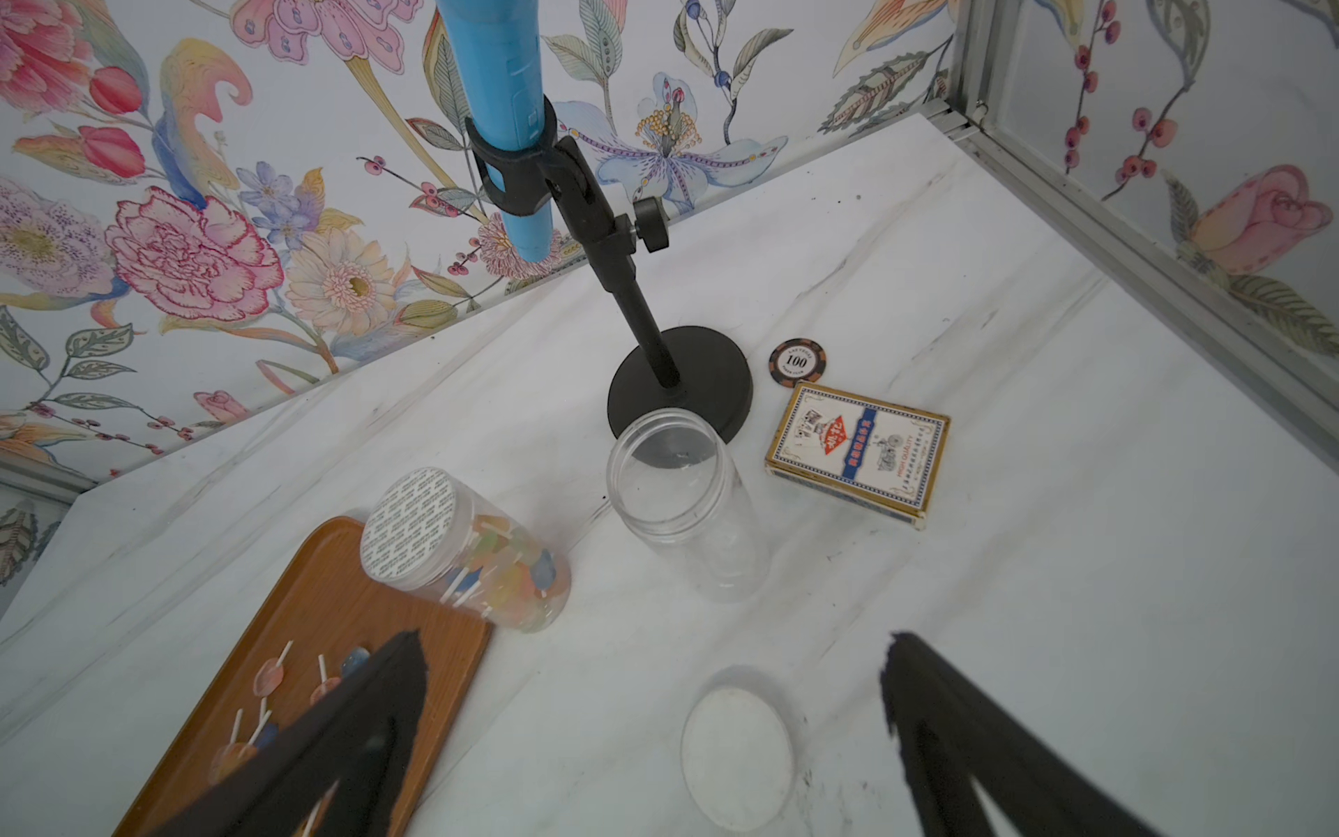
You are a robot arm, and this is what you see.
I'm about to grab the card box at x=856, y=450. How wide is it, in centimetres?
about 6.0 centimetres
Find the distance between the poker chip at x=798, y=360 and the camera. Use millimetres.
about 335 millimetres
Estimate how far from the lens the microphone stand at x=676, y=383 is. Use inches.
about 13.3 inches
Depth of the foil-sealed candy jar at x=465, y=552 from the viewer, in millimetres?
about 226 millimetres
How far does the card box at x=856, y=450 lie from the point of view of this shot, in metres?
about 0.271 metres
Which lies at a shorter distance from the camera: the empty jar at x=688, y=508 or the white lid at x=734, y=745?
the empty jar
